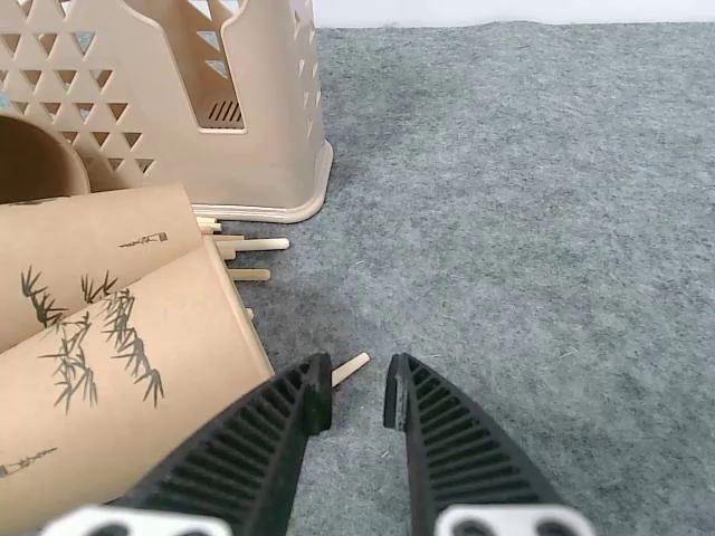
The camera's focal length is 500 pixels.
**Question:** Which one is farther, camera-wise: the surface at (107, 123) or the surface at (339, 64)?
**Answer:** surface at (339, 64)

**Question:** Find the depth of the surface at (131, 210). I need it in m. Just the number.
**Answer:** 0.183

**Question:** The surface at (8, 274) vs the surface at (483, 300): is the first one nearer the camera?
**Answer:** Yep.

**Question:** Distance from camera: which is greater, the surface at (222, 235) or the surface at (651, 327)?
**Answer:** surface at (222, 235)

